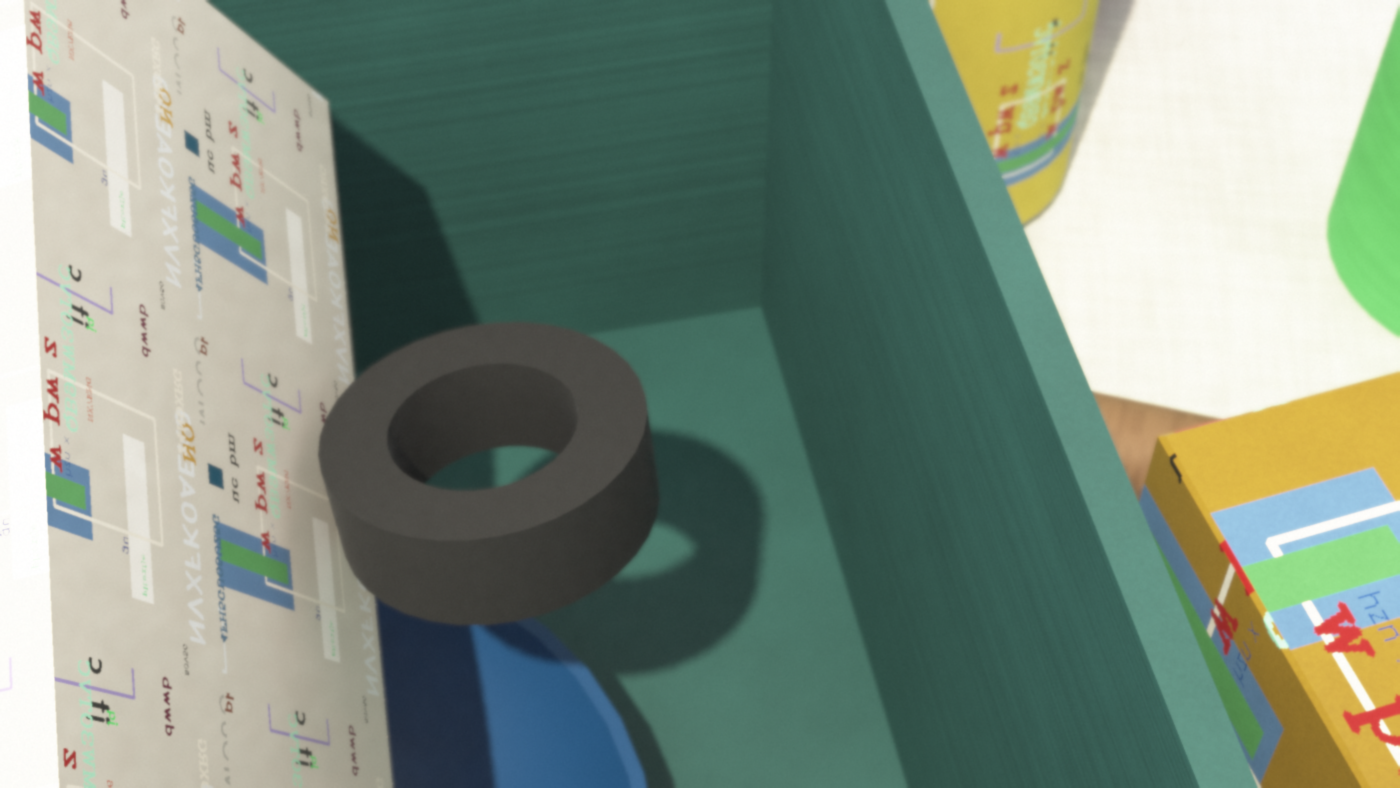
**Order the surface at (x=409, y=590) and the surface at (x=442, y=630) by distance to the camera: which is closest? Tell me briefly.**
the surface at (x=409, y=590)

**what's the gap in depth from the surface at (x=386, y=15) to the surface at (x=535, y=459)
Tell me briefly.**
Estimated 6.9 cm.

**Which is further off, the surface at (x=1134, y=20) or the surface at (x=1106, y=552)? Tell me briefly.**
Probably the surface at (x=1134, y=20).

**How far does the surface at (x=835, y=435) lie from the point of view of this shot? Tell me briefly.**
The depth is 47.3 cm.

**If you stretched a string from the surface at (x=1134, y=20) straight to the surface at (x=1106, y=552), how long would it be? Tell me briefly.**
About 35.2 cm, straight-line.

